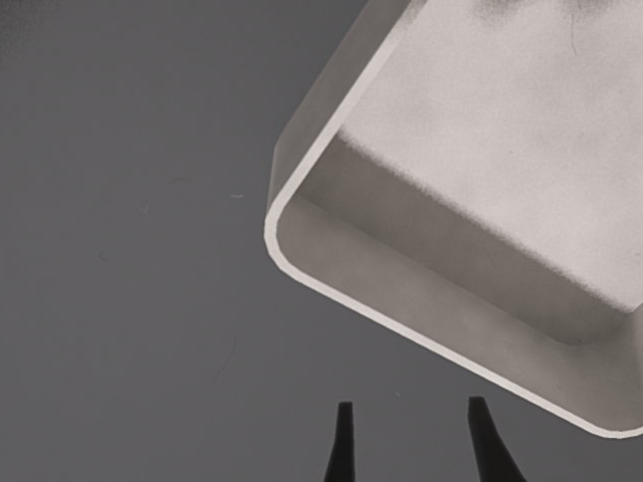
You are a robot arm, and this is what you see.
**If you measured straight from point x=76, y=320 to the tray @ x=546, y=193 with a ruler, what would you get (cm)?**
approx. 18.3 centimetres

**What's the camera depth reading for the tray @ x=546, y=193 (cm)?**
approx. 23.8 centimetres

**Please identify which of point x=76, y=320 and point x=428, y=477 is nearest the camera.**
point x=76, y=320

